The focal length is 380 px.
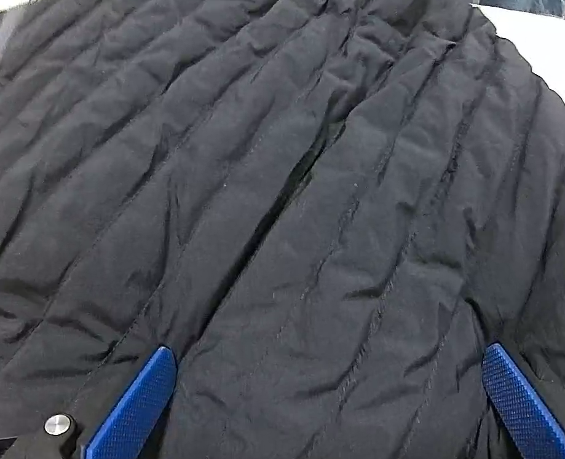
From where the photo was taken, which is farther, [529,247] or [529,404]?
[529,247]

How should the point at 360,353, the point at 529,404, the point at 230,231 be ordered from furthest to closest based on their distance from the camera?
the point at 230,231 > the point at 360,353 > the point at 529,404

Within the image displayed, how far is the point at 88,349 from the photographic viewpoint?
0.102m

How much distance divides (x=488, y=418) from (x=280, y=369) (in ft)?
0.193

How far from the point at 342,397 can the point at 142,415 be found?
0.164 feet

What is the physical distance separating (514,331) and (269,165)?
0.096 m

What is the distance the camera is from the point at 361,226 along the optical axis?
0.356 ft

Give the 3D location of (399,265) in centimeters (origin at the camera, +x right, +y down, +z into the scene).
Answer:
(3.3, 1.0, 10.3)

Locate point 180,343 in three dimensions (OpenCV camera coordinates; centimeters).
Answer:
(-3.0, 3.3, 10.2)

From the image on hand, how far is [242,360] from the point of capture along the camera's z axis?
0.312 feet

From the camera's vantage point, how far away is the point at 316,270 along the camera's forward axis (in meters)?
0.104

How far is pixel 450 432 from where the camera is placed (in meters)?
0.079

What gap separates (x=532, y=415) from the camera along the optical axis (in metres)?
0.063

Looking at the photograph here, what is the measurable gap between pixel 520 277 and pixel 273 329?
0.242 ft

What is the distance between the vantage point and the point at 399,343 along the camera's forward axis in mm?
92

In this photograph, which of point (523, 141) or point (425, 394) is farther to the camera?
point (523, 141)

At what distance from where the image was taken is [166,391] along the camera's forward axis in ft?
0.302

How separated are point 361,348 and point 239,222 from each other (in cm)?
5.3

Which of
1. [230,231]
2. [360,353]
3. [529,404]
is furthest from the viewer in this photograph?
[230,231]

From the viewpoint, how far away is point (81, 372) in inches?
3.89

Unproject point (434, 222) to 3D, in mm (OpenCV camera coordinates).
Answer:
(46, -2, 107)

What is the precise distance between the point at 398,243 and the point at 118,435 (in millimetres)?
89

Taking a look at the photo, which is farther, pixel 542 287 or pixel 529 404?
pixel 542 287
